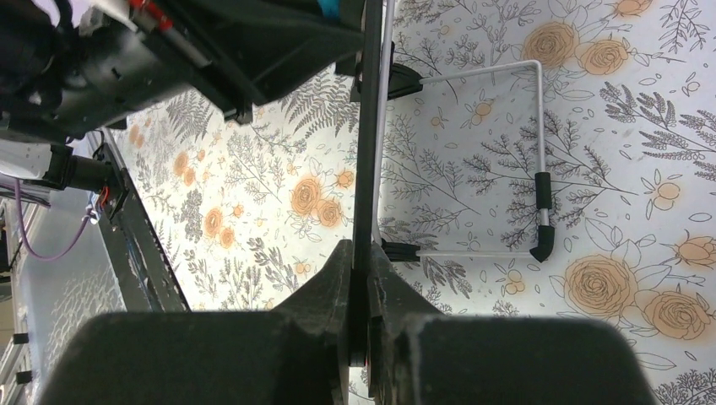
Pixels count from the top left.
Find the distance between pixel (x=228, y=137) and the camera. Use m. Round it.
The depth is 0.51 metres.

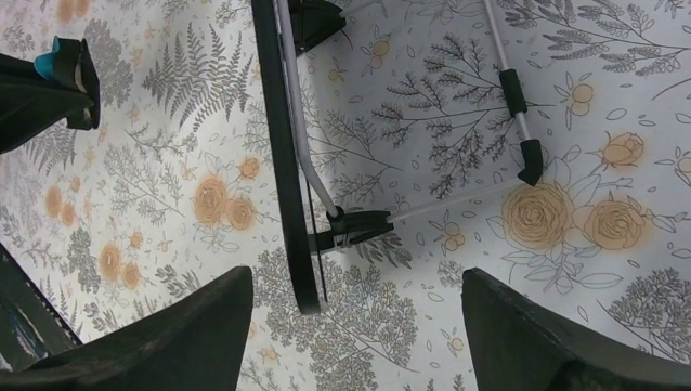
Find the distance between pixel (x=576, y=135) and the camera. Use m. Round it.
The depth is 0.26 metres.

